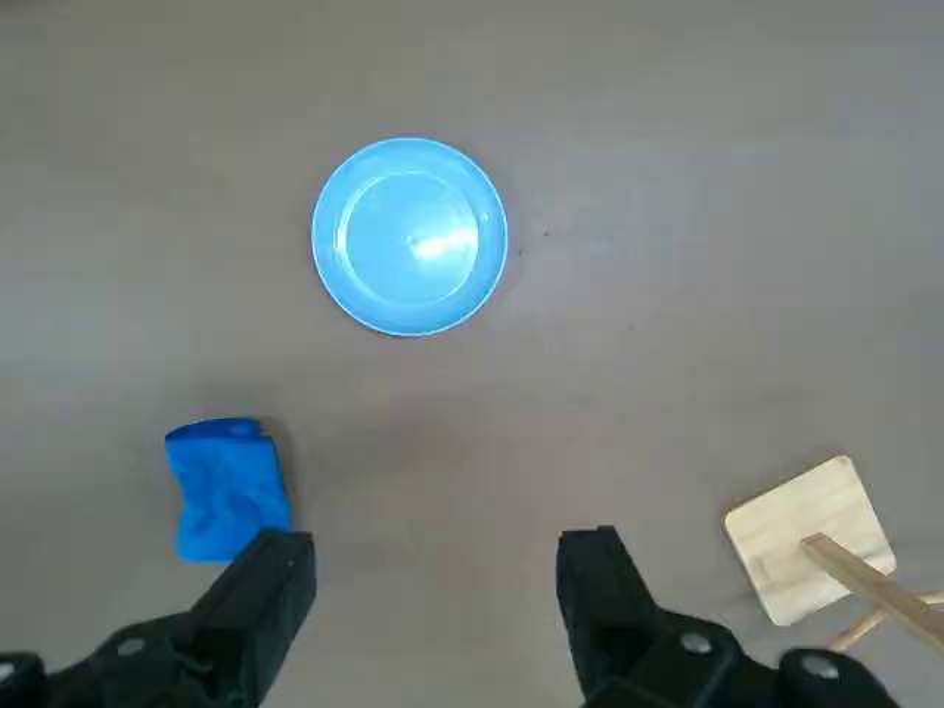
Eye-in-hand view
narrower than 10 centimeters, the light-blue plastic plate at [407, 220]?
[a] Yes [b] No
[b] No

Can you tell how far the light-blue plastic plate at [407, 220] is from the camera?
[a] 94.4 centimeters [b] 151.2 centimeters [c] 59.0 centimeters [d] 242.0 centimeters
[c] 59.0 centimeters

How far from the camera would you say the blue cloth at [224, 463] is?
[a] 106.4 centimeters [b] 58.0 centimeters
[b] 58.0 centimeters

